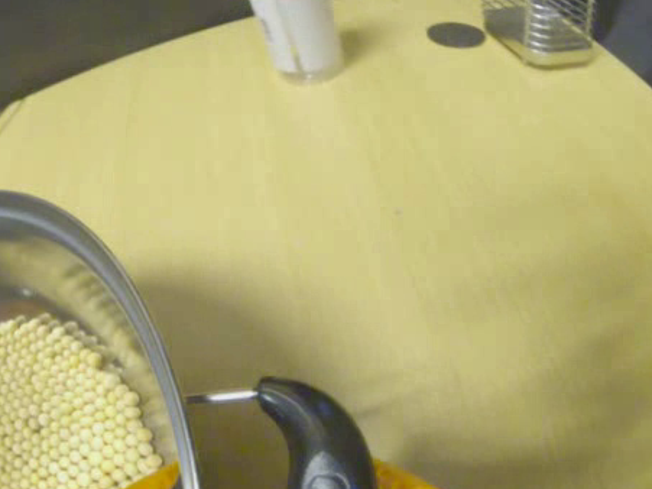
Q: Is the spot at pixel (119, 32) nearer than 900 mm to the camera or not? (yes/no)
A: yes
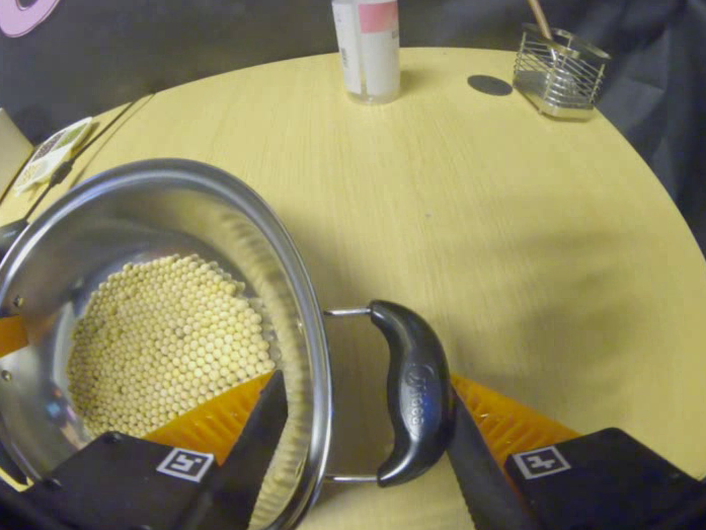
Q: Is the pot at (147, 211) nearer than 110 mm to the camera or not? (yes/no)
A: no
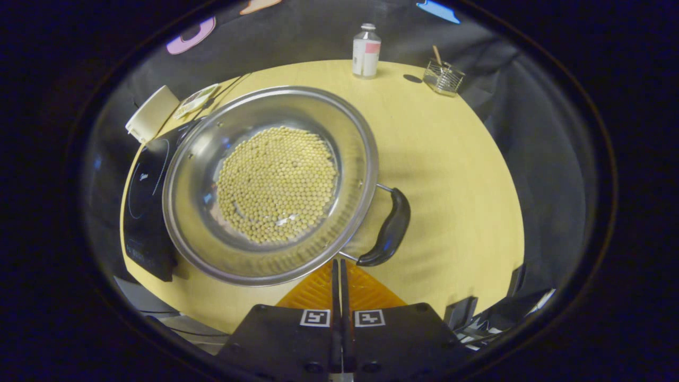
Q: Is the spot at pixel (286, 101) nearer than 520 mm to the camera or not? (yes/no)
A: yes
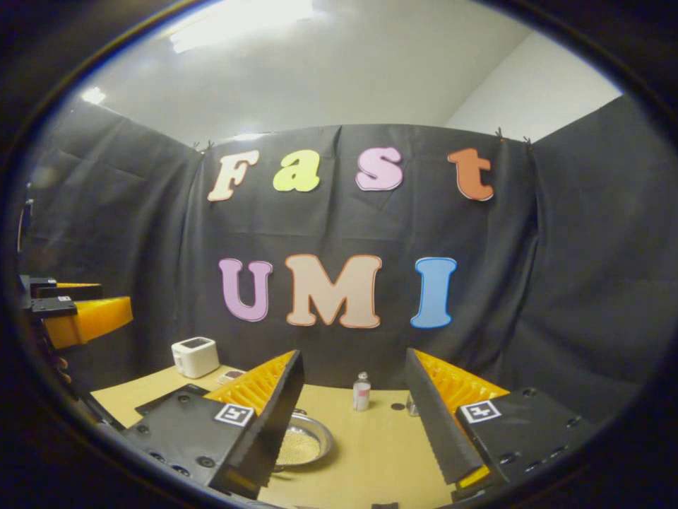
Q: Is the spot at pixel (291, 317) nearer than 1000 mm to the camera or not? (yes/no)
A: yes
